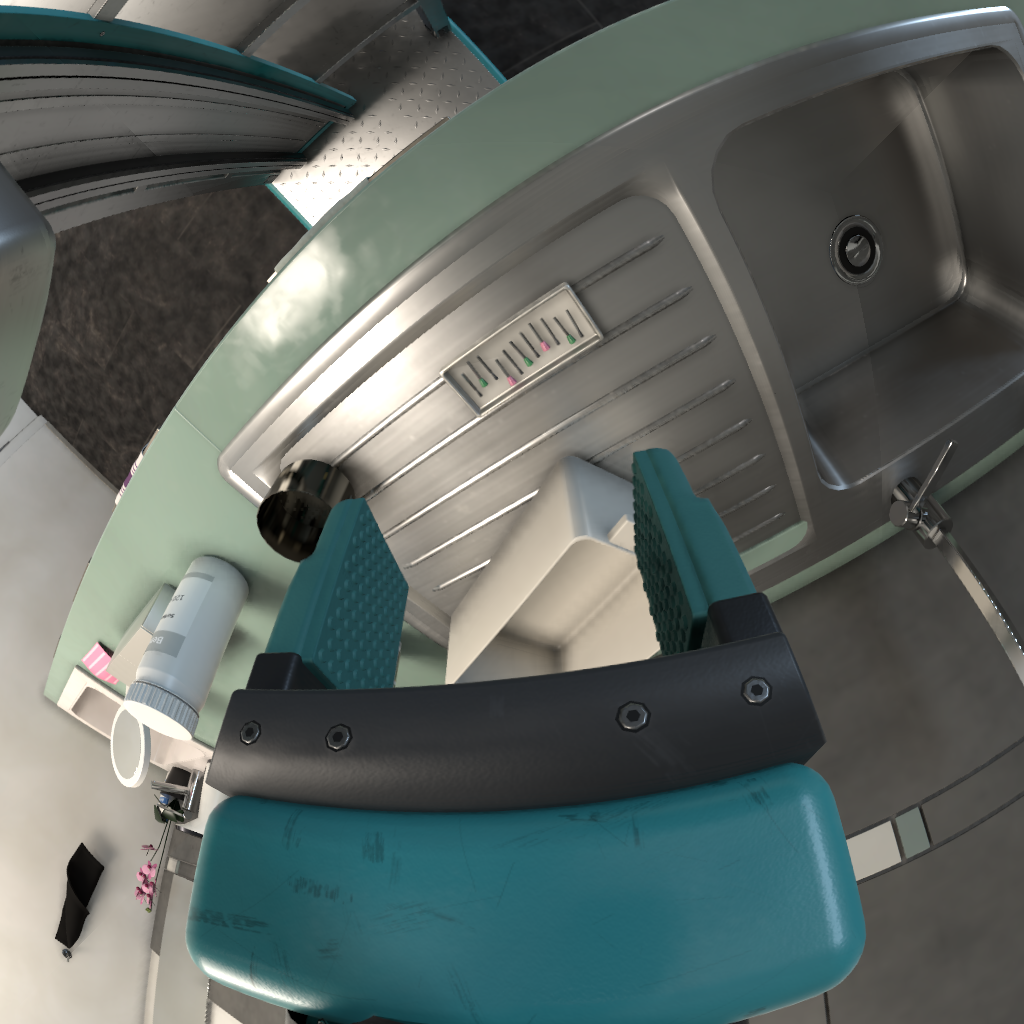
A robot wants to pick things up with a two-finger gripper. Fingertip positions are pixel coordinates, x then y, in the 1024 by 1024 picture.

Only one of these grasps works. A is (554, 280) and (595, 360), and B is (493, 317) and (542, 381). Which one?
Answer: B

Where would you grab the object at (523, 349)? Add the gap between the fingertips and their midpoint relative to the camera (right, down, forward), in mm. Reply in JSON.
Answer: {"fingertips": [[490, 312], [547, 385]], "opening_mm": 72, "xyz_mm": [6, -119, 333]}

